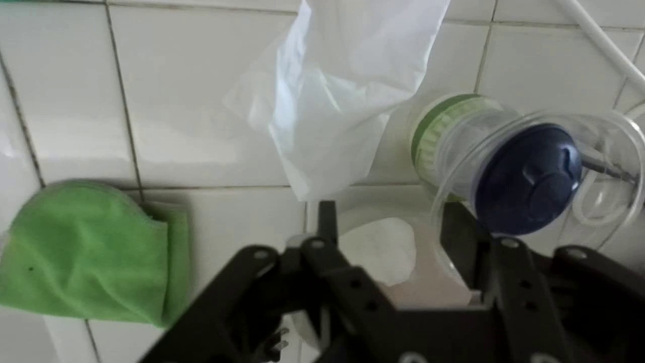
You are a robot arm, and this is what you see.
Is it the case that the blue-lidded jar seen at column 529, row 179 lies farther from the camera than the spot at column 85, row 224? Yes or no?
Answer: no
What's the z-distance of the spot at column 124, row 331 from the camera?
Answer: 30 cm
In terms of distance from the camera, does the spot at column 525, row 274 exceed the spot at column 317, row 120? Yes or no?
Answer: no
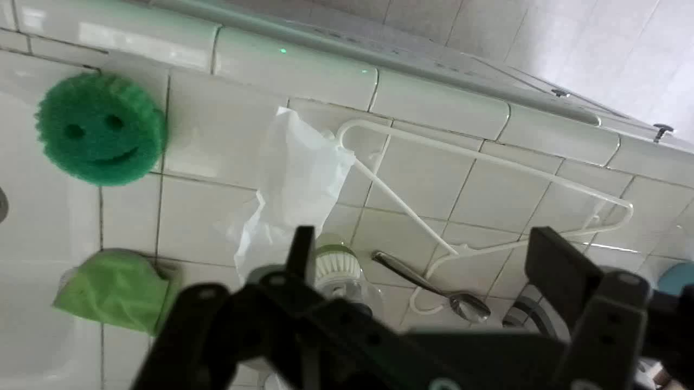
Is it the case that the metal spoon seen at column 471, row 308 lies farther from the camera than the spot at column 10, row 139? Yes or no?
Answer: yes
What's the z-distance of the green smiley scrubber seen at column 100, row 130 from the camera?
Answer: 35 cm
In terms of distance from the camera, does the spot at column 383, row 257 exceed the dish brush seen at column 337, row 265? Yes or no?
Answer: yes
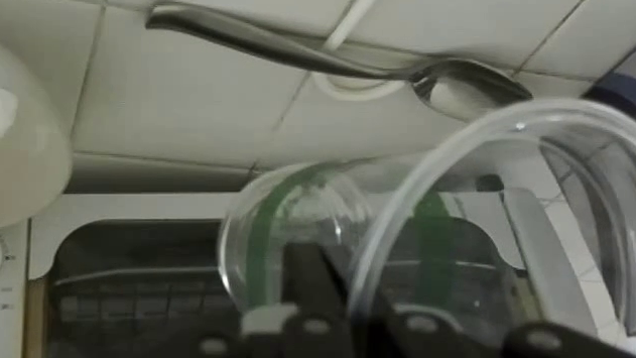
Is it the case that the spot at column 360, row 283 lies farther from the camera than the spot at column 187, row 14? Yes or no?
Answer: no
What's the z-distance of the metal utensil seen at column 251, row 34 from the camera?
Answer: 35 cm
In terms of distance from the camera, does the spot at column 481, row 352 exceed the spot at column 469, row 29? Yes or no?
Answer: no
